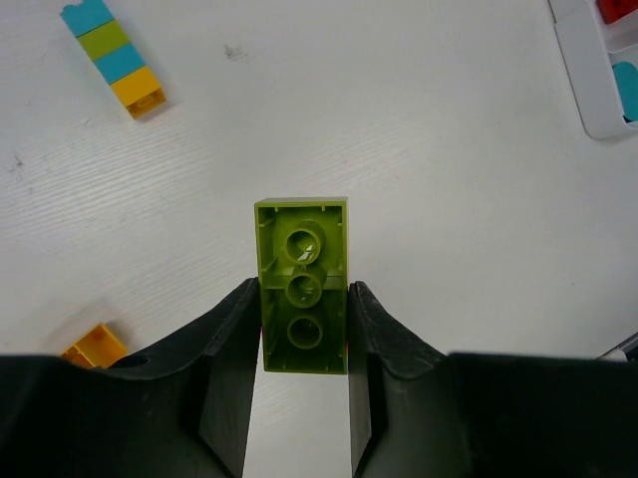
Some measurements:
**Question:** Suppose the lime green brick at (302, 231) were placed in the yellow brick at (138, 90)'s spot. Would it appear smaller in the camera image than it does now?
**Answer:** Yes.

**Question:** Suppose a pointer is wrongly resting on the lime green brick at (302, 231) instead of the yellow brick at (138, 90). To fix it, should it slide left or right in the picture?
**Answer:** Left.

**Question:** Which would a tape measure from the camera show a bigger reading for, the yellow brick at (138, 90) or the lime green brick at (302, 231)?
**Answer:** The yellow brick.

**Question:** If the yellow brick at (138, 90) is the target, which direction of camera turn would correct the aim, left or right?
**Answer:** Left.

